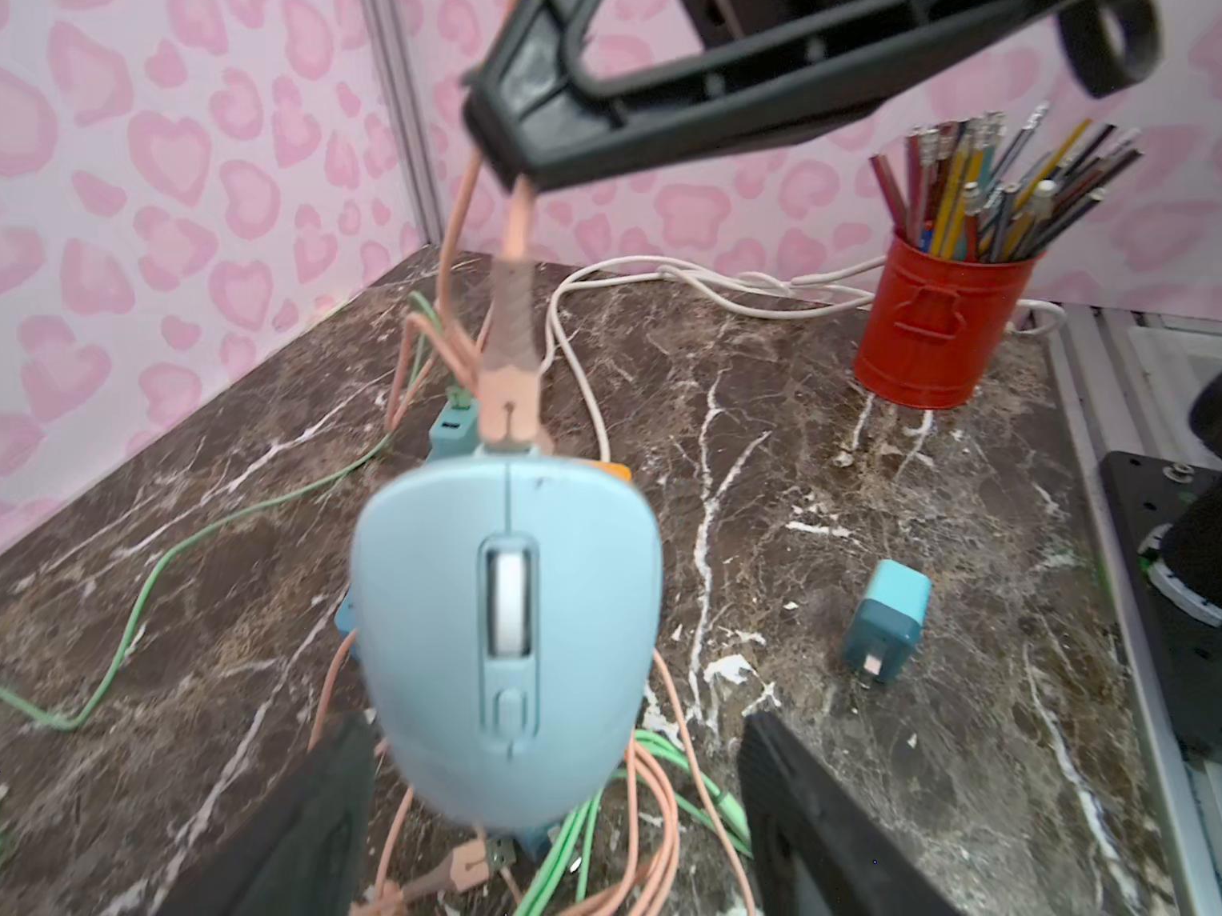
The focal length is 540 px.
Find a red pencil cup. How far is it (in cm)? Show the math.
Position in the image: (935, 321)
Endpoints: (913, 408), (960, 262)
Size in the image = √((960 - 913)² + (408 - 262)²) = 153 px
Actual size ≈ 11.1 cm
Distance from the camera = focal length × actual size / size in the image = 540 × 11.1 / 153 = 39.2 cm
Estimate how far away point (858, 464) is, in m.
0.399
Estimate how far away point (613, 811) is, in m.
0.255
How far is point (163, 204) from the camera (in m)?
0.497
